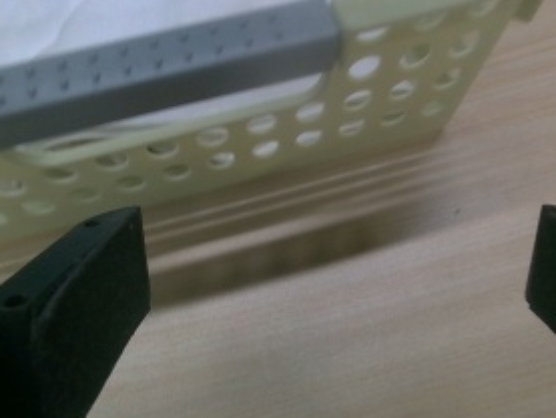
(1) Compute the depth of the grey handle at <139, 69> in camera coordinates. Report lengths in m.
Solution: 0.084 m.
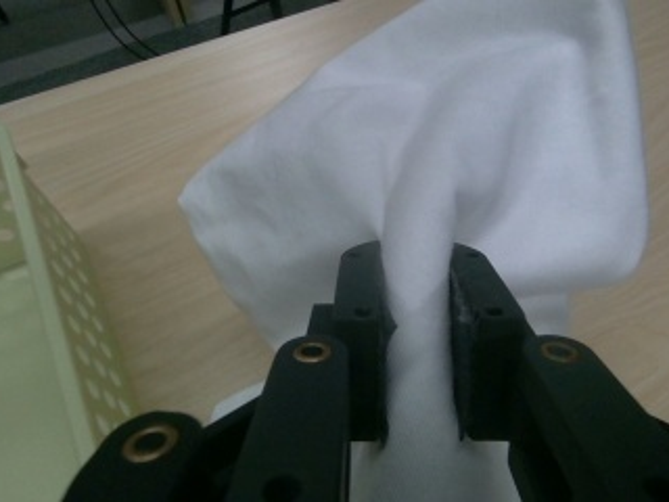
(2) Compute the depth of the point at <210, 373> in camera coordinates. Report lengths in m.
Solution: 0.233 m.
